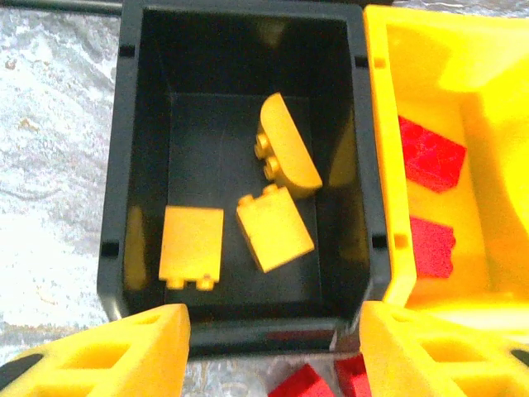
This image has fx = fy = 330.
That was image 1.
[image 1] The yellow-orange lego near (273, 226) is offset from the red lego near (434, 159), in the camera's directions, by 11.0 centimetres left, 4.3 centimetres down and 3.6 centimetres back.
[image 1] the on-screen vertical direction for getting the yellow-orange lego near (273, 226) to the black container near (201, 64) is up
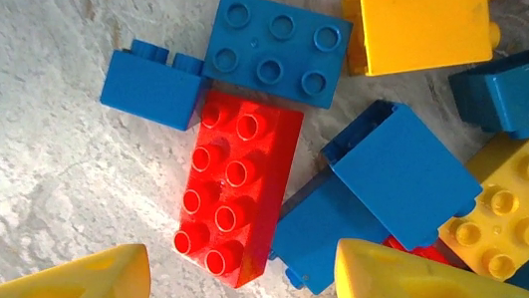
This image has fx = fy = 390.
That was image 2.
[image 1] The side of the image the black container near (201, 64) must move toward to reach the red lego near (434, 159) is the right.
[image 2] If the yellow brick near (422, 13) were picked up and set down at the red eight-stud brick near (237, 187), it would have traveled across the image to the left.
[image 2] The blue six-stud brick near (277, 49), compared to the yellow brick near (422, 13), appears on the left side in the image.
